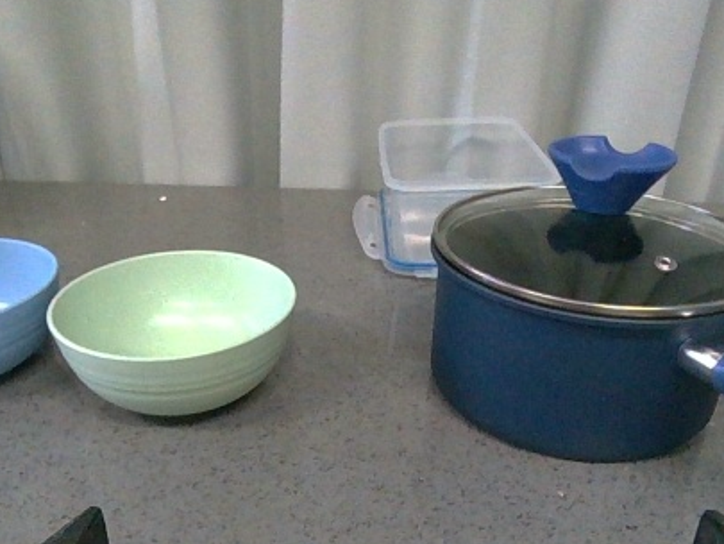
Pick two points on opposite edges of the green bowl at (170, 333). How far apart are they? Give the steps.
Physical size ≈ 11.2 cm
Opposite edges: (58, 344), (287, 323)
Apparent size = √((287 - 58)² + (344 - 323)²) = 230 px
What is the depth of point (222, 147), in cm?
72.6
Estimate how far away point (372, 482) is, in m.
0.339
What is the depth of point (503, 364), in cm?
34.3
